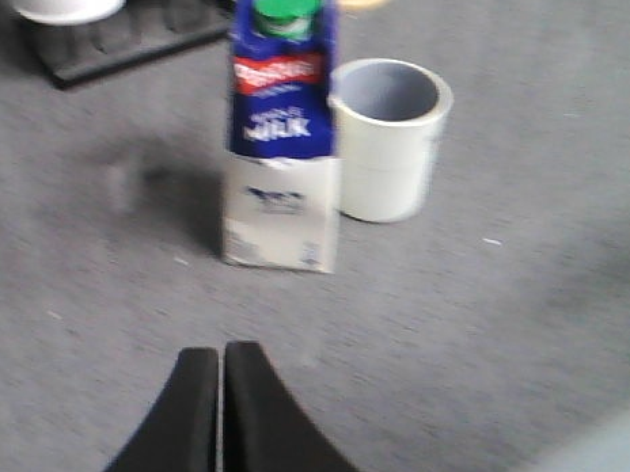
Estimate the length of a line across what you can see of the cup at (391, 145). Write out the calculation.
Real span: about 12.1 cm
Edge pixels: (391, 60), (391, 221)
Span in the image = 221 - 60 = 161 px
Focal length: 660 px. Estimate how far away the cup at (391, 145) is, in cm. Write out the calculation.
Distance from the camera = focal length * real span / span in the image = 660 * 12.1 / 161 = 49.6 cm
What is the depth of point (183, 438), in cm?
8.3
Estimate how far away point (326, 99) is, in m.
0.385
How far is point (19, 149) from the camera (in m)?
0.585
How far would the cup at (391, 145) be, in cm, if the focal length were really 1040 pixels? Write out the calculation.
Distance from the camera = focal length * real span / span in the image = 1040 * 12.1 / 161 = 78.2 cm
